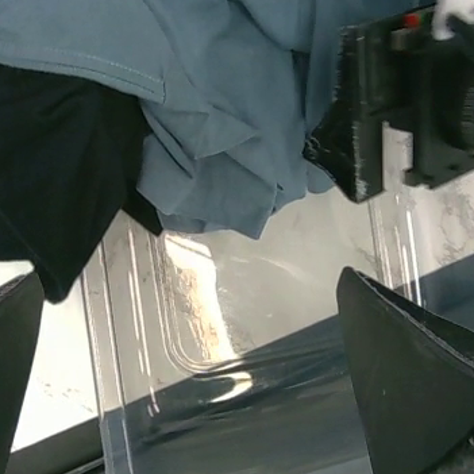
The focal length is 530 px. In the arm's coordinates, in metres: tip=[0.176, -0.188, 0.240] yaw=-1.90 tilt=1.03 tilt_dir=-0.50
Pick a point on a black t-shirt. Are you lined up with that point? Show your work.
Black t-shirt: at (18, 172)
Spot straight below the gripper: (99, 286)
Gap right in the picture ~ -0.052 m
Gap up in the picture ~ 0.052 m
Picture right, in the arm's axes = (cos(yaw), sin(yaw)) = (cos(-1.90), sin(-1.90)) = (-0.323, -0.946)
Picture up, in the arm's axes = (-sin(yaw), cos(yaw)) = (0.946, -0.323)
Move = gap right * picture right + gap up * picture up = -0.052 * (-0.323, -0.946) + 0.052 * (0.946, -0.323) = (0.066, 0.032) m
Target = tip + move = (0.176, -0.188) + (0.066, 0.032) = (0.242, -0.156) m
Distance to move = sqrt(0.066**2 + 0.032**2) = 0.073 m
Lined up (within 0.02 m)? 0.073 >= 0.02, so no
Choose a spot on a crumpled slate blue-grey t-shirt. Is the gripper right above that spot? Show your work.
Crumpled slate blue-grey t-shirt: at (200, 16)
Spot straight below the gripper: (99, 286)
Gap right in the picture ~ 0.046 m
Gap up in the picture ~ 0.159 m
Picture right, in the arm's axes = (cos(yaw), sin(yaw)) = (cos(-1.90), sin(-1.90)) = (-0.323, -0.946)
Picture up, in the arm's axes = (-sin(yaw), cos(yaw)) = (0.946, -0.323)
Move = gap right * picture right + gap up * picture up = 0.046 * (-0.323, -0.946) + 0.159 * (0.946, -0.323) = (0.136, -0.095) m
Target = tip + move = (0.176, -0.188) + (0.136, -0.095) = (0.312, -0.283) m
Distance to move = sqrt(0.136**2 + (-0.095)**2) = 0.166 m
Lined up (within 0.02 m)? 0.166 >= 0.02, so no
